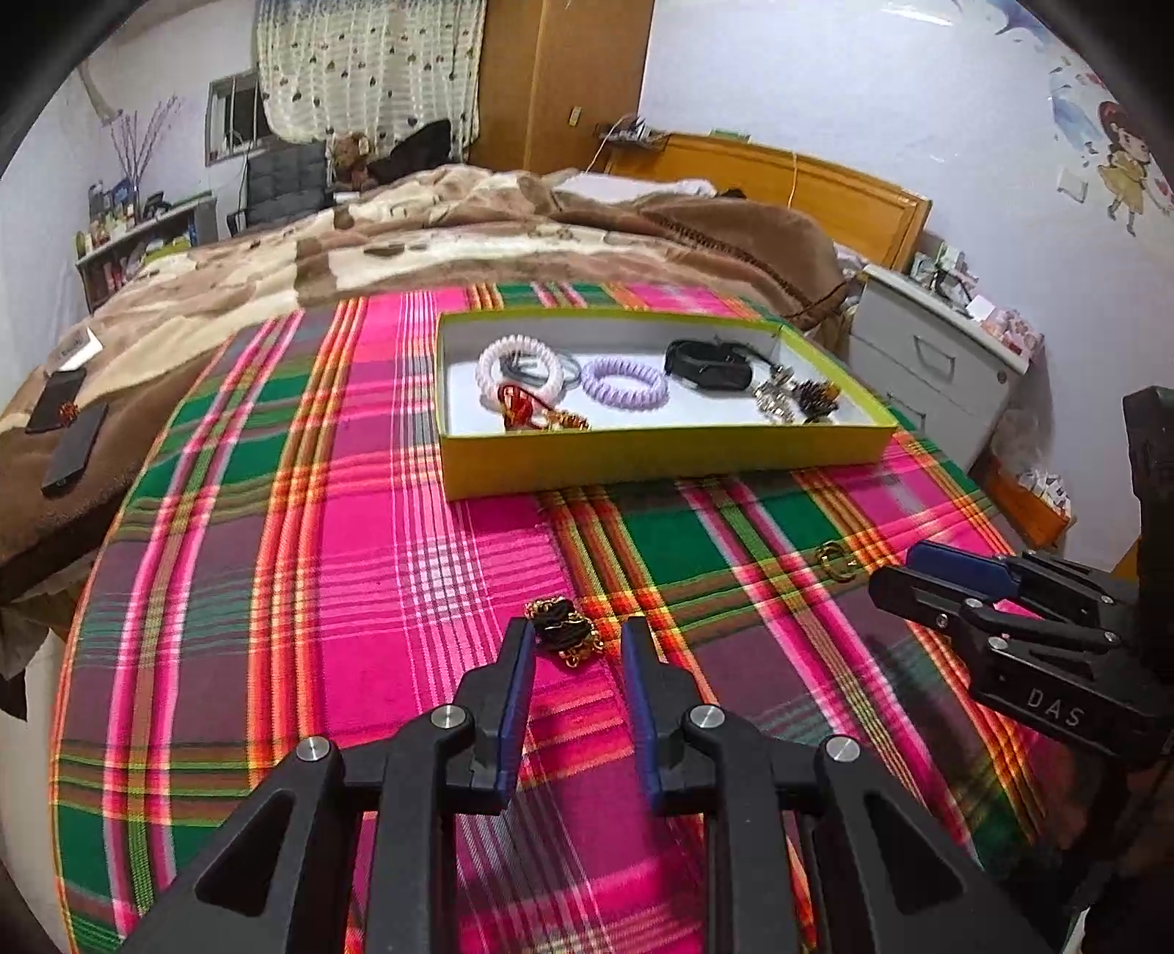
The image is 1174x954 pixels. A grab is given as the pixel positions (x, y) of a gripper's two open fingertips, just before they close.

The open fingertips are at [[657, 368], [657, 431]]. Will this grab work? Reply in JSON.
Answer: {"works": false, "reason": "slips"}

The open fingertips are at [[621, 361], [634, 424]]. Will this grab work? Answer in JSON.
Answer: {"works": true}

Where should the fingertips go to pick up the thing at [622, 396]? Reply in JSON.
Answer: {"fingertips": [[580, 363], [656, 420]]}

